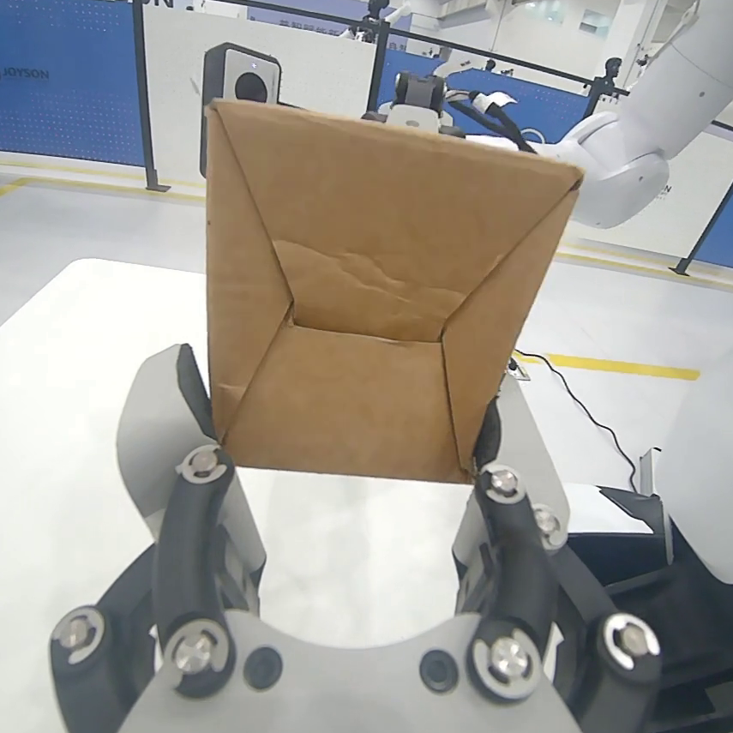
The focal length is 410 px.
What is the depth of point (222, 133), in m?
0.082
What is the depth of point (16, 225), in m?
2.089
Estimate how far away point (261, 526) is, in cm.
34.7
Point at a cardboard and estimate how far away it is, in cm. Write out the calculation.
Position in the image: (375, 264)
Edges: (207, 277), (519, 329)
Size in pixels = √((519 − 207)² + (329 − 277)²) = 316 px
Actual size ≈ 7.7 cm
Distance = focal length × actual size / size in pixels = 410 × 7.7 / 316 = 10.0 cm
